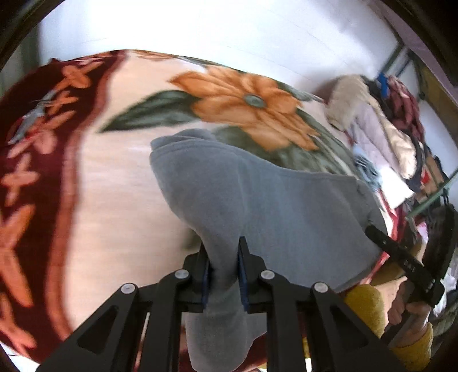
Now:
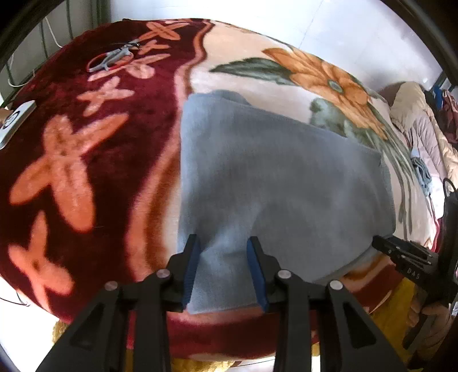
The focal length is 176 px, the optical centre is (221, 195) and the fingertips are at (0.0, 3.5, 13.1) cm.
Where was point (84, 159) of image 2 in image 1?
[14, 251]
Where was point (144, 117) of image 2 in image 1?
[42, 206]
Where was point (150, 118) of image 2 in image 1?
[45, 207]
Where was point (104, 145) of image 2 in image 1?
[23, 237]
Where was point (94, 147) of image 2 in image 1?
[17, 240]
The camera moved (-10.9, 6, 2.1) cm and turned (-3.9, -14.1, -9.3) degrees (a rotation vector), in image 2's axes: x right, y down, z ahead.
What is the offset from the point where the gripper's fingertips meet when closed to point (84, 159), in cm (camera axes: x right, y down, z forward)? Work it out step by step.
Match in image 1: (14, 251)
Lens distortion: too large to triangulate
Depth ≈ 13.8 cm
Right of the camera ≈ -14.2 cm
Down from the camera ≈ -3.7 cm
Offset = (right, down, depth) − fingertips = (-14.2, -3.7, 13.8) − (0.0, 3.5, 13.1) = (-14.2, -7.2, 0.7) cm
Between the fingers? no
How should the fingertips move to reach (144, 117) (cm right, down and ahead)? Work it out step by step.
Match in image 1: (42, 206)
Lens distortion: too large to triangulate
Depth ≈ 17.6 cm
Right of the camera ≈ -9.0 cm
Down from the camera ≈ -9.2 cm
Offset = (right, down, depth) − fingertips = (-9.0, -9.2, 17.6) − (0.0, 3.5, 13.1) = (-9.0, -12.7, 4.5) cm
Between the fingers? no
